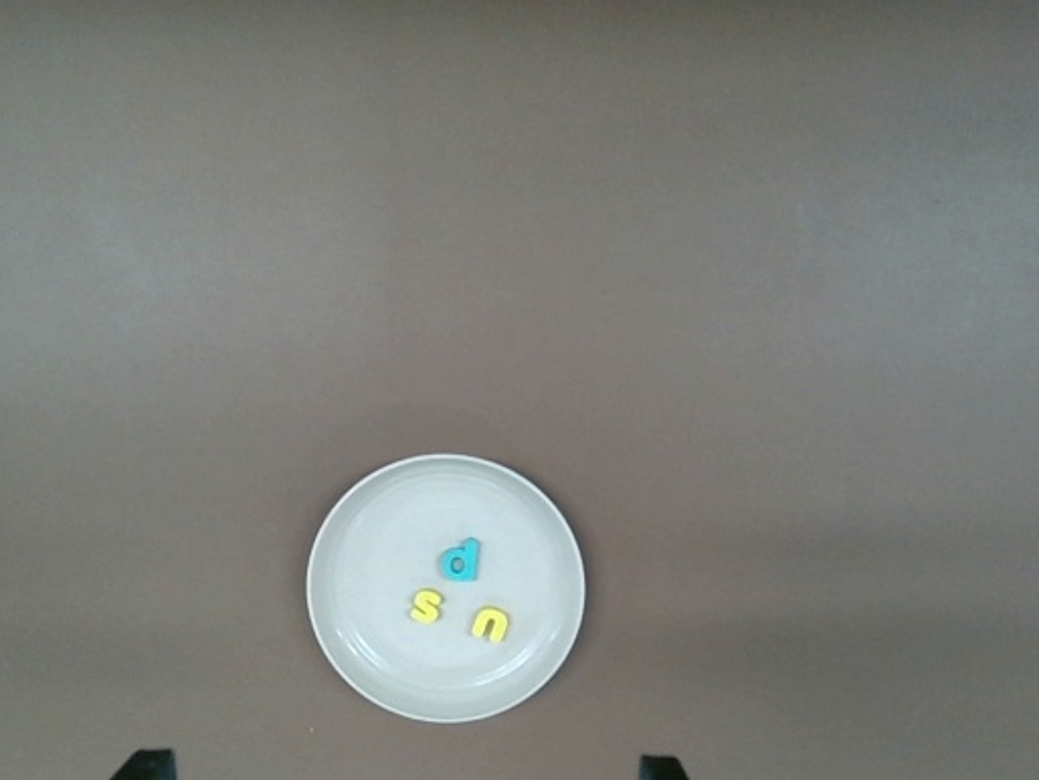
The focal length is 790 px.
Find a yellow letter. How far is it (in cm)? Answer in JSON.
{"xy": [427, 601], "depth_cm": 57.3}
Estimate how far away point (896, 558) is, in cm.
56.5
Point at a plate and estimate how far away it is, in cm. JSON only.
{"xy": [445, 564], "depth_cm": 57.1}
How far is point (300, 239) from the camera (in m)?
0.547
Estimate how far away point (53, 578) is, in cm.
59.4
